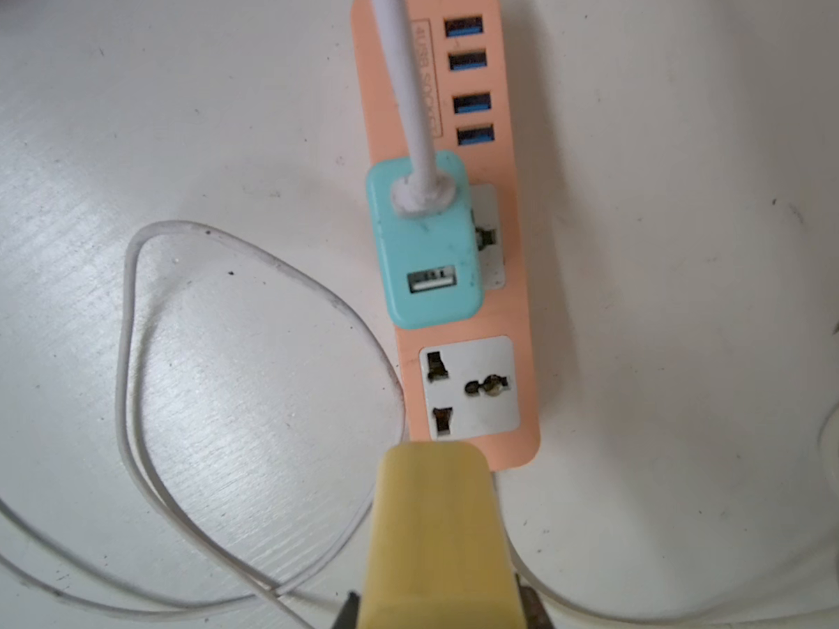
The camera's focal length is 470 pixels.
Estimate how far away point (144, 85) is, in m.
0.17
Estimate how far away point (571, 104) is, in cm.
18.6
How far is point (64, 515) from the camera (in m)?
0.20
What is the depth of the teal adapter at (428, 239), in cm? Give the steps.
Physical span ≈ 3.0 cm
Edge pixels: (377, 249), (475, 231)
Span in the image = sqrt((475 - 377)^2 + (249 - 231)^2) = 100 px
Distance from the camera = focal length * physical span / span in the image = 470 * 3.0 / 100 = 14.1 cm
